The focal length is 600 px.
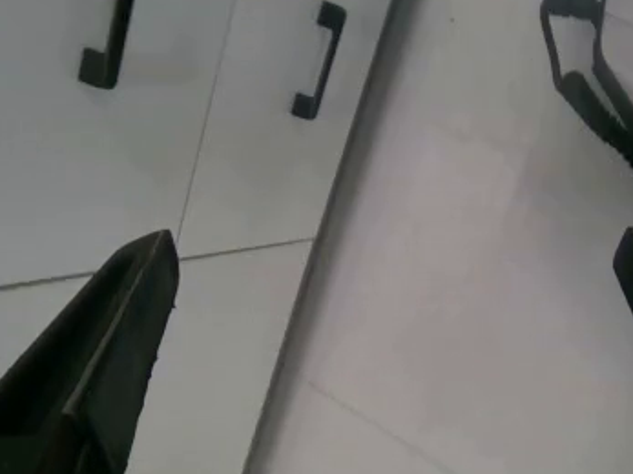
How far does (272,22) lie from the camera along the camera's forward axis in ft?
1.627

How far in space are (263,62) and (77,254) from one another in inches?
8.40

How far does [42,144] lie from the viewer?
377 millimetres

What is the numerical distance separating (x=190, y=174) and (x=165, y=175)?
0.025m

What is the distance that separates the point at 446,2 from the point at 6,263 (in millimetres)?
590

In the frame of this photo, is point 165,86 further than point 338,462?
No

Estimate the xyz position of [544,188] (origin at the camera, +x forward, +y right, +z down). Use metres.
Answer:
(0.679, 0.263, -0.056)

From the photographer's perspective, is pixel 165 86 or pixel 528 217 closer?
pixel 165 86

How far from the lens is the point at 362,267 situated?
808 millimetres

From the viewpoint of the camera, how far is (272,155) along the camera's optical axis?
0.556 m

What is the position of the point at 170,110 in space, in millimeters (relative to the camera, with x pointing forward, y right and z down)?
(446, -106, -91)

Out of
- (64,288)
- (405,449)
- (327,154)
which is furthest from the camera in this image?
(405,449)

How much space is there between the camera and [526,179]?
0.691 metres

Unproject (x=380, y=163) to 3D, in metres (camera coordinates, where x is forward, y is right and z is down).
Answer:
(0.794, 0.084, -0.096)

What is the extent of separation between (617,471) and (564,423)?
0.248ft

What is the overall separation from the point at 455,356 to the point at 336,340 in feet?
0.573

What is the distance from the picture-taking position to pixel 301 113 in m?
0.563

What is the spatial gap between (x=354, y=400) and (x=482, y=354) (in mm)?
199

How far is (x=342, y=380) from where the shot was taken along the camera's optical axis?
2.716 ft

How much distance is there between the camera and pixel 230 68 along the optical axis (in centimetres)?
47.7

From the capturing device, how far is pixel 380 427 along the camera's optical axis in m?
0.796

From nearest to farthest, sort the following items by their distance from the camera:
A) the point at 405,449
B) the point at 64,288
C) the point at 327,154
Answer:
1. the point at 64,288
2. the point at 327,154
3. the point at 405,449

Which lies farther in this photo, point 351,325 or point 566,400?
point 351,325
